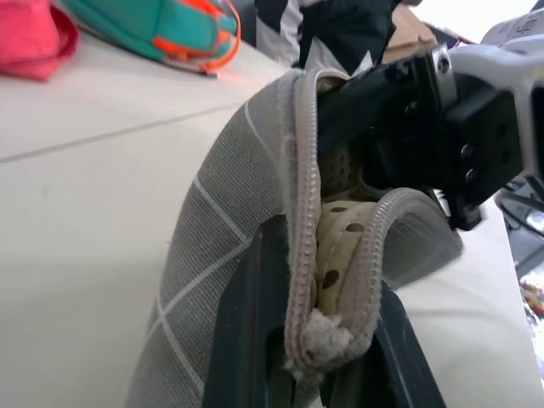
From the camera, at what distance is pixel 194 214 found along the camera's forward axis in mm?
106

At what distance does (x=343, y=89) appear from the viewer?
0.381 ft

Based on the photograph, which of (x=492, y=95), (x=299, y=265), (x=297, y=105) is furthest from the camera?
(x=492, y=95)

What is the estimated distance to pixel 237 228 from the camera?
9.9cm

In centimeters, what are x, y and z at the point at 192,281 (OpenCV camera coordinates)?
(-2.2, 2.1, 9.6)

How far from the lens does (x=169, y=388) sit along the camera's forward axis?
8.6 cm

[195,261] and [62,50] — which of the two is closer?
[195,261]

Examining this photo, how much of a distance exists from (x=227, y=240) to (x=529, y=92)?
0.387 ft

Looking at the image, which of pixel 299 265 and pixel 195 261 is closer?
pixel 299 265

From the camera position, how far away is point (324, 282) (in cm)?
6.3

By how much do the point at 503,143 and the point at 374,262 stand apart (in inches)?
3.82

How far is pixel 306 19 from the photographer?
87.8cm

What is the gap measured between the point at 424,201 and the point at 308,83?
0.189ft

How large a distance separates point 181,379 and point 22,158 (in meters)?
0.223

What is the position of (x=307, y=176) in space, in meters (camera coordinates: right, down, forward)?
(0.008, -0.006, 0.071)

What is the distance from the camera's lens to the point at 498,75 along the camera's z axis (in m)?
0.120

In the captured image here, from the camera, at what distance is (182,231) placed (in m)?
0.106

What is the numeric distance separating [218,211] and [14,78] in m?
0.321

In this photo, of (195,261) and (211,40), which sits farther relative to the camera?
(211,40)

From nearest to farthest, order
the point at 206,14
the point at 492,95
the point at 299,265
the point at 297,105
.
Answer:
the point at 299,265 < the point at 297,105 < the point at 492,95 < the point at 206,14

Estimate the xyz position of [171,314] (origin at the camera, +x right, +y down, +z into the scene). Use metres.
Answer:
(-0.027, 0.030, 0.094)

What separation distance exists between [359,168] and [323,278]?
0.084 m

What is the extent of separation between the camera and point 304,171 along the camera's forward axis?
0.072m
